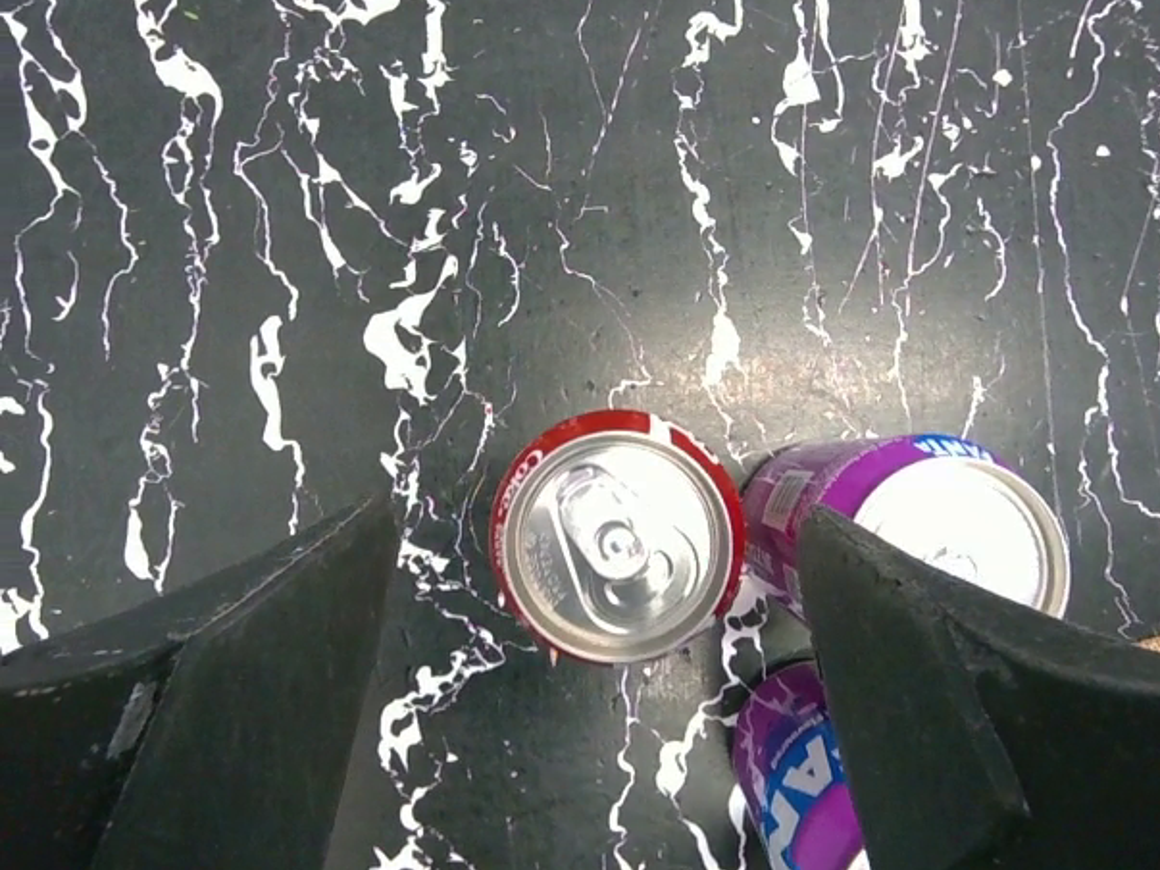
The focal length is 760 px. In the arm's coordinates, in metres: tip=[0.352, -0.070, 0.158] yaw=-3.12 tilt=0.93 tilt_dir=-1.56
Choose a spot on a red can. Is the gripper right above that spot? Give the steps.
Red can: at (618, 520)
Spot straight below the gripper: (593, 512)
Offset right in the picture ≈ 0.006 m
Offset up in the picture ≈ -0.002 m
Picture right, in the arm's axes = (cos(yaw), sin(yaw)) = (cos(-3.12), sin(-3.12)) = (-1.000, -0.022)
Picture up, in the arm's axes = (-sin(yaw), cos(yaw)) = (0.022, -1.000)
Move = offset right × picture right + offset up × picture up = 0.006 × (-1.000, -0.022) + (-0.002) × (0.022, -1.000) = (-0.006, 0.002) m
New position = tip + move = (0.352, -0.070) + (-0.006, 0.002) = (0.346, -0.068) m
Length of the move = √((-0.006)² + 0.002²) = 0.006 m
Lined up (within 0.02 m)? 0.006 < 0.02, so yes
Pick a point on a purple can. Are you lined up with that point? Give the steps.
Purple can: at (933, 495)
Spot straight below the gripper: (593, 512)
Offset right in the picture ≈ 0.079 m
Offset up in the picture ≈ 0.004 m
Picture right, in the arm's axes = (cos(yaw), sin(yaw)) = (cos(-3.12), sin(-3.12)) = (-1.000, -0.022)
Picture up, in the arm's axes = (-sin(yaw), cos(yaw)) = (0.022, -1.000)
Move = offset right × picture right + offset up × picture up = 0.079 × (-1.000, -0.022) + 0.004 × (0.022, -1.000) = (-0.079, -0.006) m
New position = tip + move = (0.352, -0.070) + (-0.079, -0.006) = (0.273, -0.076) m
Length of the move = √((-0.079)² + (-0.006)²) = 0.079 m
Lined up (within 0.02 m)? 0.079 ≥ 0.02, so no
